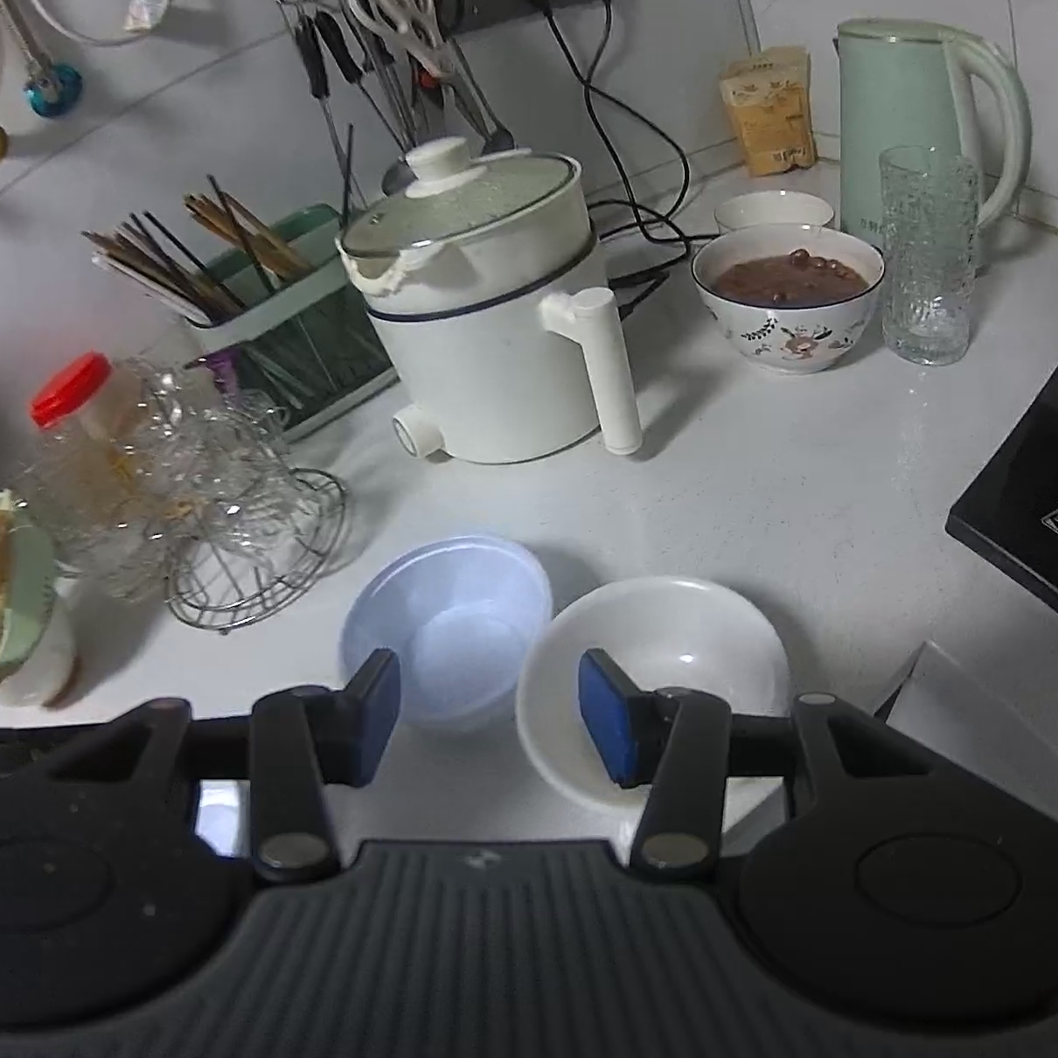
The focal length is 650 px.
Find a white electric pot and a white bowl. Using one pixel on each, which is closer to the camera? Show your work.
White electric pot: at (477, 269), depth ≈ 35.9 cm
White bowl: at (793, 340), depth ≈ 39.9 cm
Compare the depths: 35.9 < 39.9
Closer: white electric pot
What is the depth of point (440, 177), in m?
0.384
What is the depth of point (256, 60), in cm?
48.3
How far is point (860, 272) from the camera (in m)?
0.424
